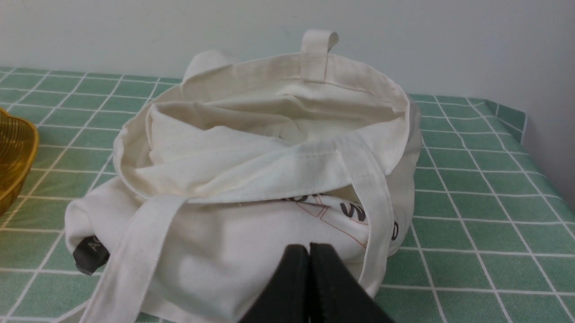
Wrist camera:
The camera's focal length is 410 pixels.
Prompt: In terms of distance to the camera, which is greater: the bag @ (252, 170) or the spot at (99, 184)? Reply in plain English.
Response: In this photo, of the bag @ (252, 170) and the spot at (99, 184), the more distant one is the spot at (99, 184).

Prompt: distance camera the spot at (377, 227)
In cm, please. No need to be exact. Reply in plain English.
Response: From where the picture was taken, the spot at (377, 227) is about 22cm away.

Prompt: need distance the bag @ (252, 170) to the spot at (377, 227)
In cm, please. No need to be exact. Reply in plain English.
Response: The spot at (377, 227) lies at a distance from the bag @ (252, 170) of about 8cm.

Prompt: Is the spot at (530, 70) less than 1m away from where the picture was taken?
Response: yes

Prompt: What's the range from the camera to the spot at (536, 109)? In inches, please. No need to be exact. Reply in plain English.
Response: Seen from the camera, the spot at (536, 109) lies at a depth of 26in.

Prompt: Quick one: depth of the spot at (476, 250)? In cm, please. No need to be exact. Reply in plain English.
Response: The distance between the lens and the spot at (476, 250) is 37cm.

